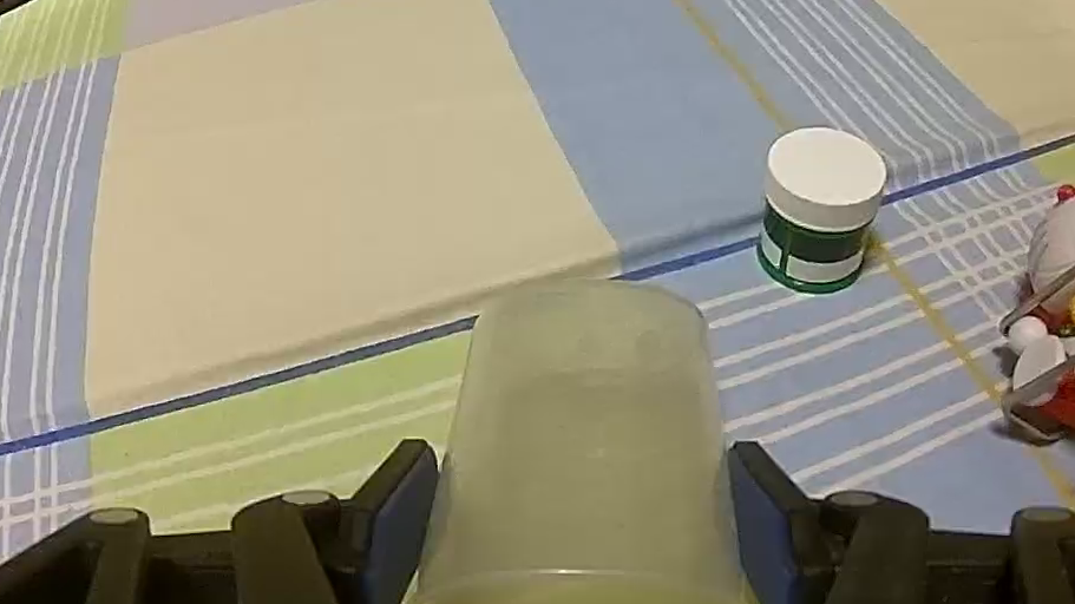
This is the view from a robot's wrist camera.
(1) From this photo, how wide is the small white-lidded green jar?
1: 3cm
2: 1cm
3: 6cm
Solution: 1
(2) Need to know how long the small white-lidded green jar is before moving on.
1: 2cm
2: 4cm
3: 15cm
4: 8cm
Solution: 2
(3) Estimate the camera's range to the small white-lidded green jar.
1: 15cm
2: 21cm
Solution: 2
